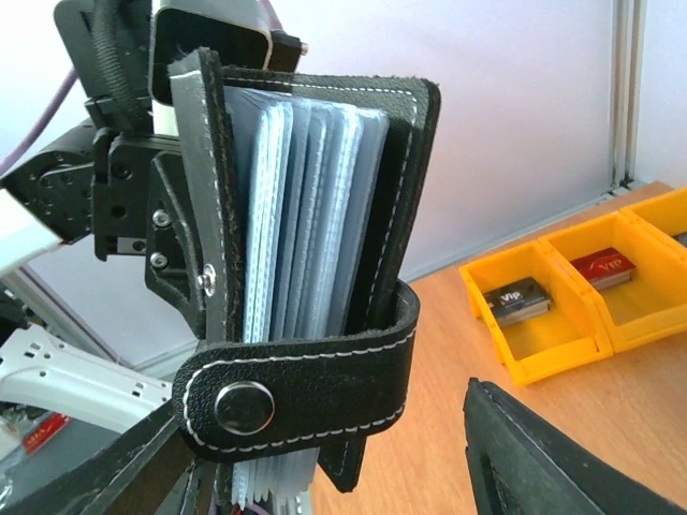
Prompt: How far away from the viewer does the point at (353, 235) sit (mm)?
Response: 82 mm

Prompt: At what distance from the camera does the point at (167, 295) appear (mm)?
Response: 177 mm

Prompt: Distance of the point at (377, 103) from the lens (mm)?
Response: 93 mm

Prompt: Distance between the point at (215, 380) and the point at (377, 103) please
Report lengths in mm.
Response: 66 mm

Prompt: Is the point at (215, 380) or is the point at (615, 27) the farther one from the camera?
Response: The point at (615, 27)

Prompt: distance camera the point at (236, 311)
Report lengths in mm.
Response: 82 mm

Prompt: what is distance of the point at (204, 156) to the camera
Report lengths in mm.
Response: 83 mm

